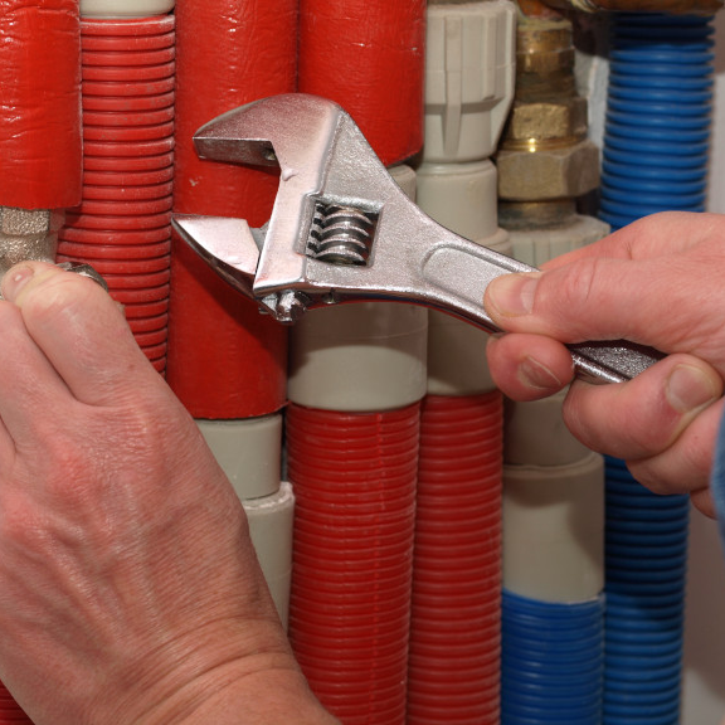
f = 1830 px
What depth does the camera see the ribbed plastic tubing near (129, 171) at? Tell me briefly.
Estimated at 57.5 cm.

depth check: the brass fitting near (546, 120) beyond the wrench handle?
yes

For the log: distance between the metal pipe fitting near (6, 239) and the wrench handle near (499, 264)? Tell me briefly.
Looks like 15.1 cm.

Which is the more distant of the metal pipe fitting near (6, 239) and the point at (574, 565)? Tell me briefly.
The point at (574, 565) is deeper.

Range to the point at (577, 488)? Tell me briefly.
70.4 cm.

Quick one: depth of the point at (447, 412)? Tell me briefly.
Looks like 66.5 cm.

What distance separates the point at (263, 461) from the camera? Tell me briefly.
I'd say 61.9 cm.

